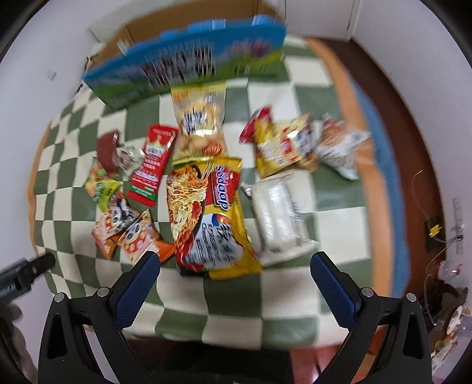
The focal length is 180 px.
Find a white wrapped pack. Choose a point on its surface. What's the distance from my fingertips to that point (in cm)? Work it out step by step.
Where the fingertips would meet: at (236, 249), depth ≈ 12.9 cm
White wrapped pack: at (277, 213), depth ≈ 24.8 cm
Ahead = object depth − fingertip depth = 24.8 − 12.9 = 11.9 cm
Right of the fingertips ≈ 5.8 cm
Down from the fingertips ≈ -1.8 cm
Distance = √(ahead² + right² + down²) = √(11.9² + 5.8² + (-1.8)²) = 13.4 cm
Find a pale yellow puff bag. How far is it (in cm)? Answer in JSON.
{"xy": [199, 124], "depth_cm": 27.4}
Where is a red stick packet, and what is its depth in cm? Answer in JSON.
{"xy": [152, 168], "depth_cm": 27.8}
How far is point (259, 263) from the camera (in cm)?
24.5
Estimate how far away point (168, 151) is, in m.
0.279
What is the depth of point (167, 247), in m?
0.260
